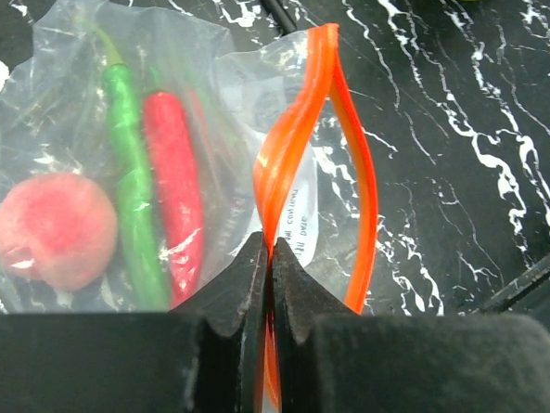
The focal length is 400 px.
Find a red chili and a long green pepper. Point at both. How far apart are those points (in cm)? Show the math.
Red chili: pixel (173, 162), depth ≈ 29.9 cm
Long green pepper: pixel (135, 192), depth ≈ 29.2 cm
Difference across the image ≈ 3.4 cm
Depth difference = 29.9 - 29.2 = 0.7 cm
Straight-line distance = sqrt(difference across the image^2 + depth difference^2) = sqrt(3.4^2 + 0.7^2) = 3.5 cm
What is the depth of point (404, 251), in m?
0.341
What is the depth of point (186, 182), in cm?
30.0
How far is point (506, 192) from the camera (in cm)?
37.2
